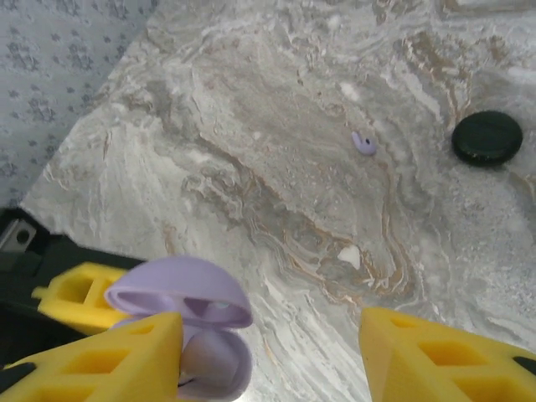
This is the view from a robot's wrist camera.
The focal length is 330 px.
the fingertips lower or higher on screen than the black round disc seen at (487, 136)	lower
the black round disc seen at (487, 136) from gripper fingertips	0.26 metres
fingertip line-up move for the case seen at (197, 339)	0.02 metres left and 0.01 metres down
